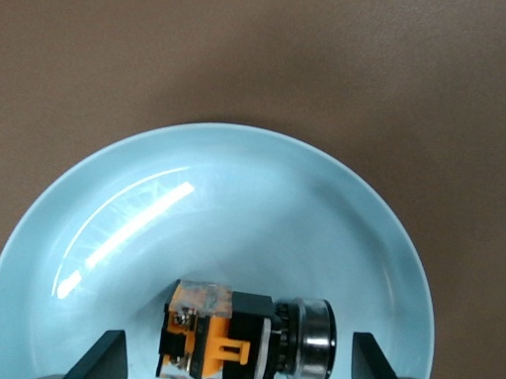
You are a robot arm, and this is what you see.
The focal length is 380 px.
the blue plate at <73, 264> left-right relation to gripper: left
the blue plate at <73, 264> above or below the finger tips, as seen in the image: above
